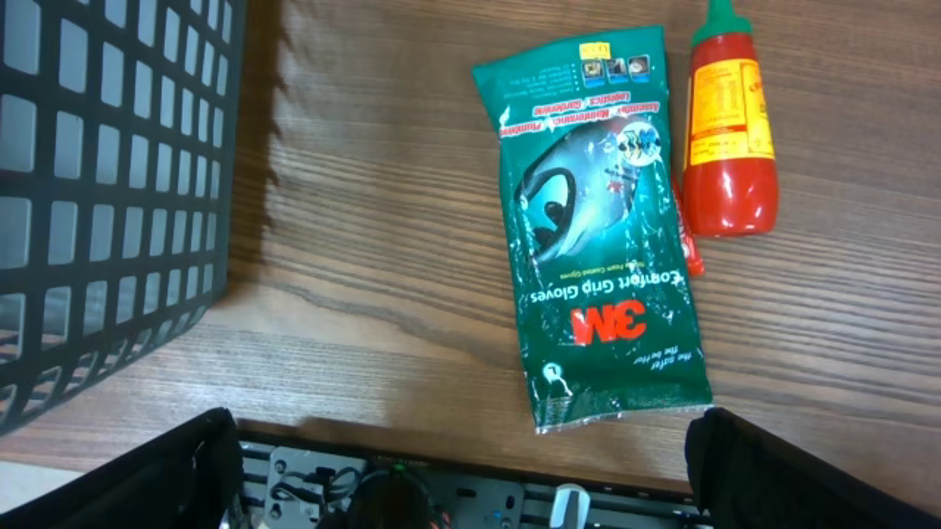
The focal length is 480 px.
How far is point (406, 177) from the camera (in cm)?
38.1
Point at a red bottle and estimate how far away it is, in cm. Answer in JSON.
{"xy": [730, 174], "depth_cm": 32.3}
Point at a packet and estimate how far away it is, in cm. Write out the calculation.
Position in the image: (577, 94)
Opposite edges: (566, 40), (623, 411)
Size in the image = sqrt((623 - 566)^2 + (411 - 40)^2) = 375 px
Physical size ≈ 28.2 cm
Depth = focal length * physical size / size in the image = 480 * 28.2 / 375 = 36.1 cm
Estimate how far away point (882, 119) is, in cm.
37.3
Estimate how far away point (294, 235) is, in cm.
38.4
